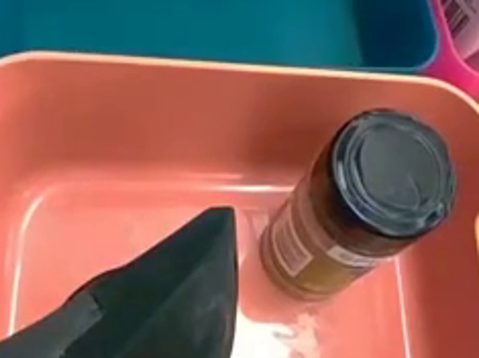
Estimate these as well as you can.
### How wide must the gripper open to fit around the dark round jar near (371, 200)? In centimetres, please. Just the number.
4.1

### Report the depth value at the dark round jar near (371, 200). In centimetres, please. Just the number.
20.8

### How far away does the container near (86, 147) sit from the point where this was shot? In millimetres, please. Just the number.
277

